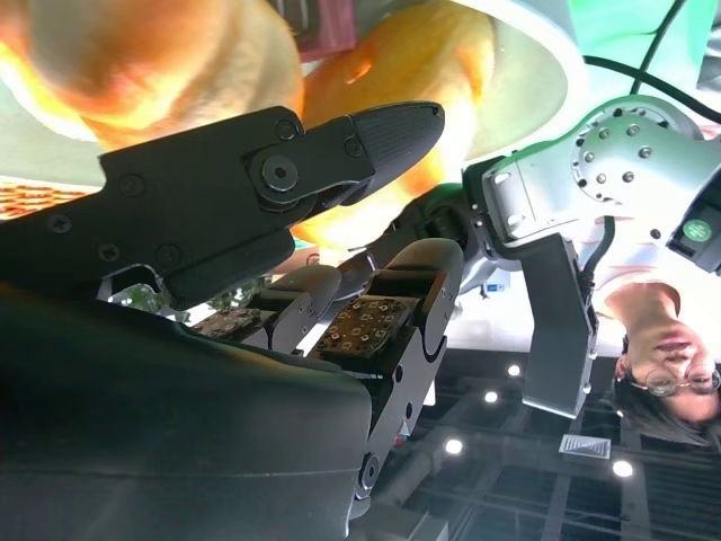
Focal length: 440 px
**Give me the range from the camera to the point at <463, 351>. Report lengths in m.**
It's roughly 4.431 m from the lens.

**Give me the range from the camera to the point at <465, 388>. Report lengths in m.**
It's roughly 4.170 m from the lens.

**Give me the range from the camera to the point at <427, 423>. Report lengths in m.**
It's roughly 3.690 m from the lens.

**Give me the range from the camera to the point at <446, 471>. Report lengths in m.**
It's roughly 3.213 m from the lens.

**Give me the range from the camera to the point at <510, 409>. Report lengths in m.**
It's roughly 3.736 m from the lens.

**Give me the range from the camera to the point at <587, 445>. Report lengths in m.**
It's roughly 2.756 m from the lens.

